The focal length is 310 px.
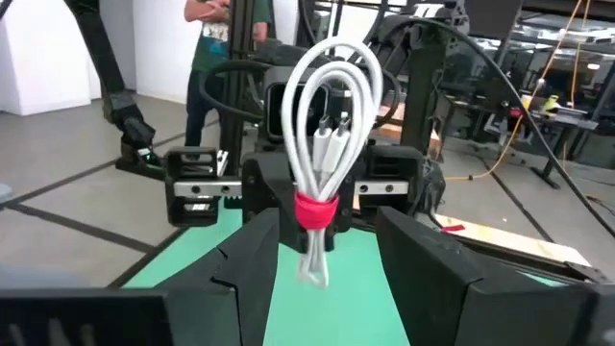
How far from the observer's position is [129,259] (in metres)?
1.58

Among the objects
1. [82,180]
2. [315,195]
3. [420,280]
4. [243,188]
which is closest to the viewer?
[420,280]

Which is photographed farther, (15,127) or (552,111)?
(552,111)

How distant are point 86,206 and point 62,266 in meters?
0.57

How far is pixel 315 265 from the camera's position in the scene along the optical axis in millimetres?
149

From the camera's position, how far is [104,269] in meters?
1.50

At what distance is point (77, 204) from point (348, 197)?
2.29m

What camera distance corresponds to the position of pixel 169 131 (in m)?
3.32

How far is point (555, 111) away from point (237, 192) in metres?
4.33

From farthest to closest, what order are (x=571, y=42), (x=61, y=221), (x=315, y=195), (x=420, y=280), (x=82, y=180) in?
(x=571, y=42) → (x=82, y=180) → (x=61, y=221) → (x=315, y=195) → (x=420, y=280)

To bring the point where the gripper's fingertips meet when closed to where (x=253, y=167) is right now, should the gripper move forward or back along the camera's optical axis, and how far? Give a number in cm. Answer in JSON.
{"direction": "forward", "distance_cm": 8.7}

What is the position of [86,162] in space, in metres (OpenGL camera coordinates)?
(-1.742, 0.063, -2.456)

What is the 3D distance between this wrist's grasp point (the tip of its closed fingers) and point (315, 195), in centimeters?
2.8

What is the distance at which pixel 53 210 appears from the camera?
1.86 meters

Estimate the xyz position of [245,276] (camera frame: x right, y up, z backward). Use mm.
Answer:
(-12, -21, -61)

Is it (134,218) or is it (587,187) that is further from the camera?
(587,187)

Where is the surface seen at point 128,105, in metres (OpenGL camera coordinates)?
(-0.379, 0.140, -0.661)

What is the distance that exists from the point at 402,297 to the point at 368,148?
0.14 metres

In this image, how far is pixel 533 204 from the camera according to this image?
289.5 centimetres

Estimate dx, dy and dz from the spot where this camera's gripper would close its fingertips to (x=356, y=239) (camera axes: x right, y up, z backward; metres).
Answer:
(0.084, -0.109, -0.467)

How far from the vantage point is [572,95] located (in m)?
3.56

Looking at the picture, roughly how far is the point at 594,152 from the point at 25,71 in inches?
250.37

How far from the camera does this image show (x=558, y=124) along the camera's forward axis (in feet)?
11.29

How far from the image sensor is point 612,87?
11.209ft

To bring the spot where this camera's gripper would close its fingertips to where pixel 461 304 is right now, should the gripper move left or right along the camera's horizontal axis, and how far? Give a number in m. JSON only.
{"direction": "right", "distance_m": 0.021}

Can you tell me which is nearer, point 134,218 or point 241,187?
point 241,187

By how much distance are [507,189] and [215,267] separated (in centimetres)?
370.8
